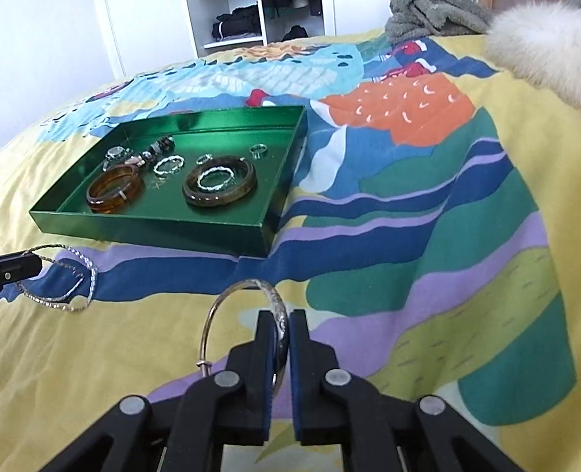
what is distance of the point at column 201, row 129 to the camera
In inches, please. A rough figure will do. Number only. 16
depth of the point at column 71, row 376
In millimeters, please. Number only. 162
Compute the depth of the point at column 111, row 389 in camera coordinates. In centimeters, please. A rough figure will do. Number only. 16
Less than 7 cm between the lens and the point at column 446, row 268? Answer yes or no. No.
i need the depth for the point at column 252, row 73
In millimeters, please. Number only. 603
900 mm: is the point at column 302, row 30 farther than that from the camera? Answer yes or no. Yes.
